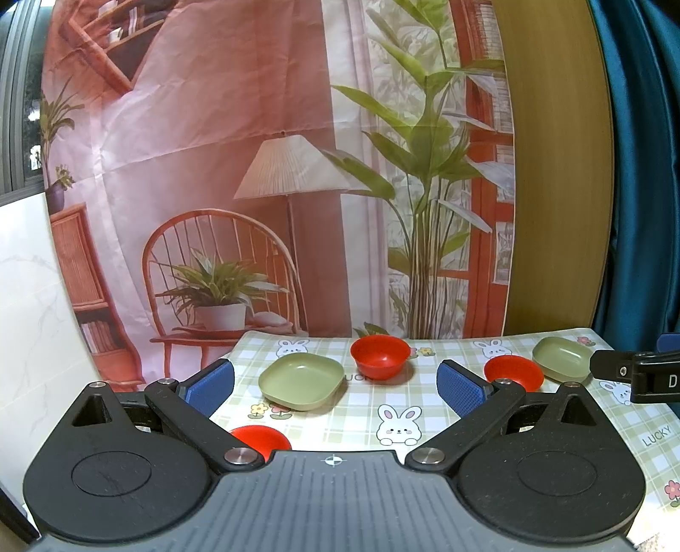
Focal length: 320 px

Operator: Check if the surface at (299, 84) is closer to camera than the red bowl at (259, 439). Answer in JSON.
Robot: {"value": false}
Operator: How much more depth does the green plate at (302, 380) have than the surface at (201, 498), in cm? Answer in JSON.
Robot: {"value_cm": 56}
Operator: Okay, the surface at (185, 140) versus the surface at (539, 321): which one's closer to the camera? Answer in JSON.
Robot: {"value": "surface at (185, 140)"}
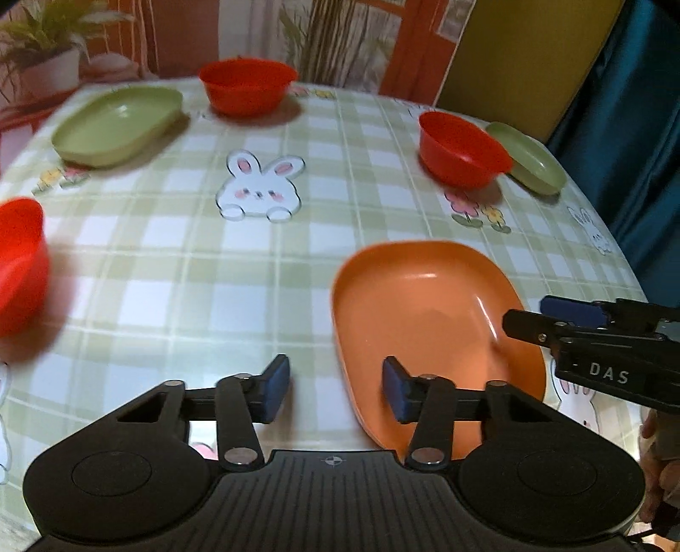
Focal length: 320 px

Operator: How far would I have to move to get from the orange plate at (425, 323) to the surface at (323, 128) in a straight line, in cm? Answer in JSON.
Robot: {"value_cm": 24}
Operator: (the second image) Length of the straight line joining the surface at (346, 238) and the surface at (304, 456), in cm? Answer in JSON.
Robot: {"value_cm": 19}
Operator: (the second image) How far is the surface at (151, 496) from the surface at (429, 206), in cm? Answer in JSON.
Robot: {"value_cm": 29}
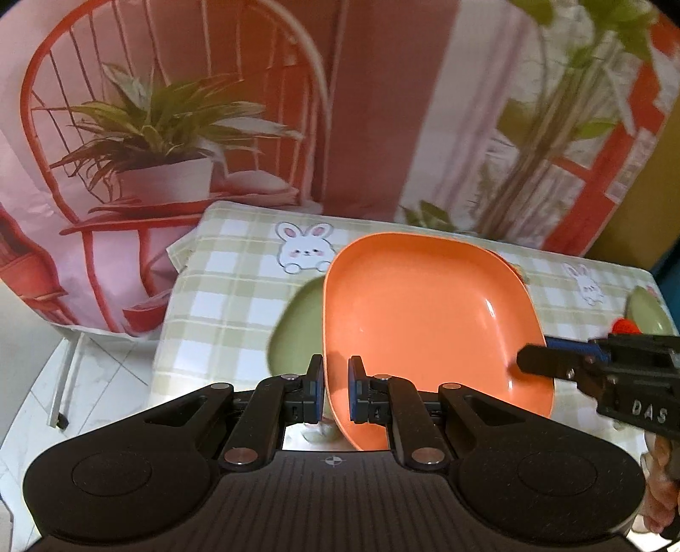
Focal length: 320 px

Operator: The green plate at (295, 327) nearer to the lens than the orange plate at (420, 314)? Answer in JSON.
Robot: {"value": false}
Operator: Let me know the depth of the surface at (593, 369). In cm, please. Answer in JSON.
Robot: {"value_cm": 13}
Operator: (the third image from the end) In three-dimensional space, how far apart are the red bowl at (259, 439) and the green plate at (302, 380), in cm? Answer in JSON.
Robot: {"value_cm": 19}
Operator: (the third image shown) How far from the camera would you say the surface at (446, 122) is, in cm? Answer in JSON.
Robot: {"value_cm": 33}
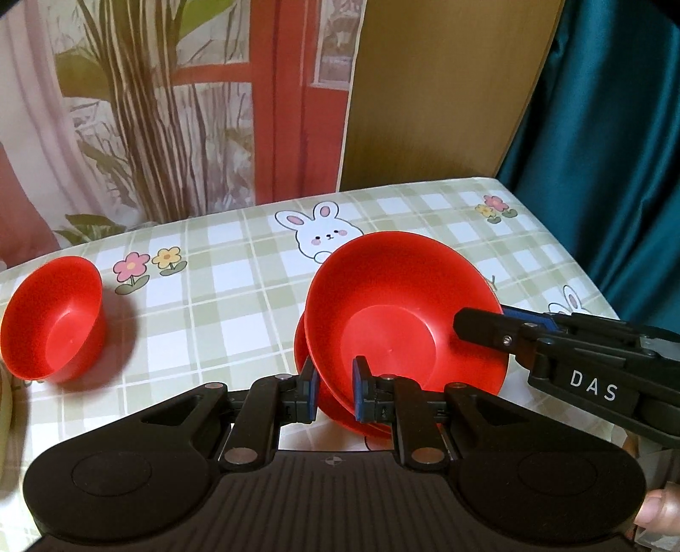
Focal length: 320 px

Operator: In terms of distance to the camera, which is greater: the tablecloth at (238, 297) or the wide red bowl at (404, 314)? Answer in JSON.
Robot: {"value": "tablecloth"}
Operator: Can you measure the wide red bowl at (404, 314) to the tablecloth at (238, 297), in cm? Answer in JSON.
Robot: {"value_cm": 15}
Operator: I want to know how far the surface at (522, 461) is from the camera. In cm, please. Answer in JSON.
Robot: {"value_cm": 5}
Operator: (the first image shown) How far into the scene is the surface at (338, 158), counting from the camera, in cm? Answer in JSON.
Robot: {"value_cm": 62}
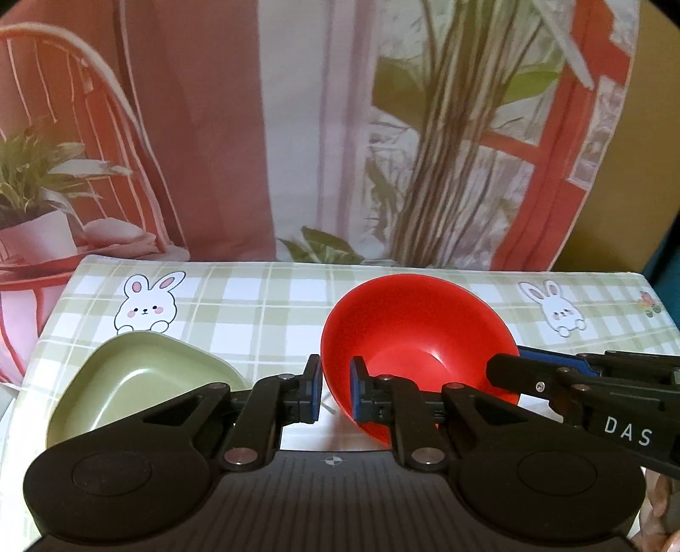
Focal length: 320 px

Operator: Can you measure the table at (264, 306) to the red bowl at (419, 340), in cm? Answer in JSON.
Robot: {"value_cm": 16}
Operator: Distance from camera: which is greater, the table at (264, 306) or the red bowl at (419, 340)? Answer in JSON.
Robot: {"value": "table"}
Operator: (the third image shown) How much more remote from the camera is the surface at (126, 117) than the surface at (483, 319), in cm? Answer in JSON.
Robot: {"value_cm": 8}
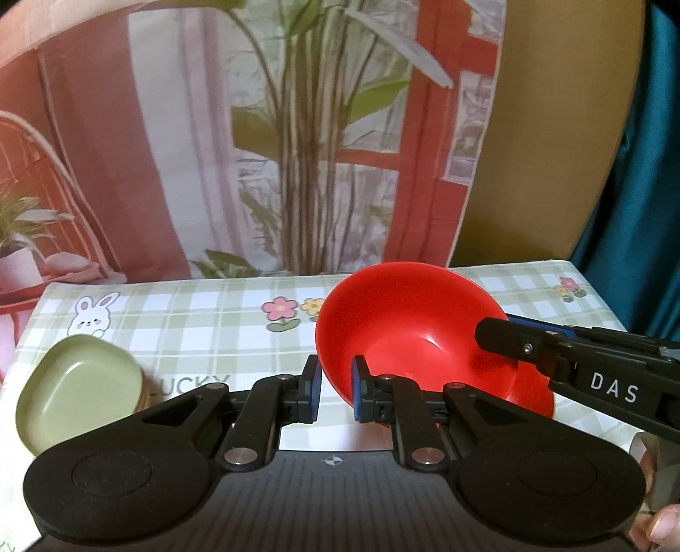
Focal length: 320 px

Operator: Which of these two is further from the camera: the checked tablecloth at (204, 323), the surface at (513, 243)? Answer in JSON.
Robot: {"value": "surface at (513, 243)"}
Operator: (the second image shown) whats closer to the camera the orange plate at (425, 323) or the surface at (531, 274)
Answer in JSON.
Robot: {"value": "orange plate at (425, 323)"}
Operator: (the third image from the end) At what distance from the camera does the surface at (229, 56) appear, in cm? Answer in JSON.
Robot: {"value_cm": 23}
